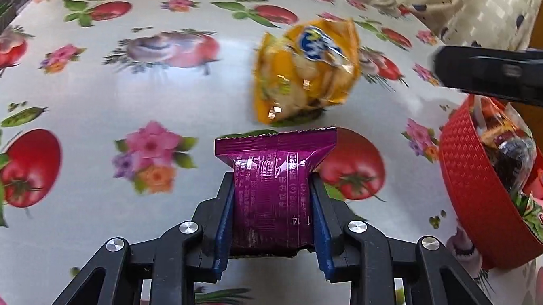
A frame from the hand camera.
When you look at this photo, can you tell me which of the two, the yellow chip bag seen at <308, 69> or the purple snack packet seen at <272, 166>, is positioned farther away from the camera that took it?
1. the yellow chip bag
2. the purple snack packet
1

